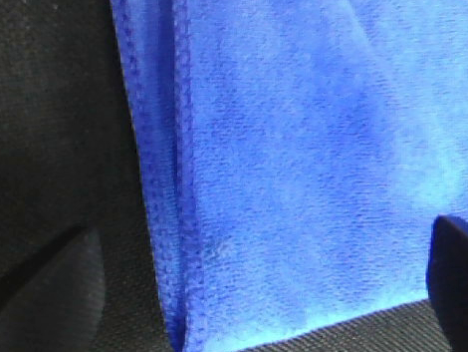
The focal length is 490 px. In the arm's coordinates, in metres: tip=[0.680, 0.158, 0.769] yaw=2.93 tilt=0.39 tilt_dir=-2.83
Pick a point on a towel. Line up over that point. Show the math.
Towel: at (347, 76)
Where the gripper would land: (230, 219)
Gap right in the image: about 0.040 m
Gap up in the image: about 0.041 m
Image right, in the arm's axes = (cos(yaw), sin(yaw)) = (cos(2.93), sin(2.93)) = (-0.978, 0.210)
Image up, in the arm's axes = (-sin(yaw), cos(yaw)) = (-0.210, -0.978)
Move = gap right * image right + gap up * image up = 0.040 * (-0.978, 0.210) + 0.041 * (-0.210, -0.978) = (-0.048, -0.032) m
New position = tip + move = (0.680, 0.158) + (-0.048, -0.032) = (0.632, 0.126) m
Length of the move = sqrt((-0.048)^2 + (-0.032)^2) = 0.058 m
Lined up to begin with (within 0.02 m)? 0.058 >= 0.02, so no
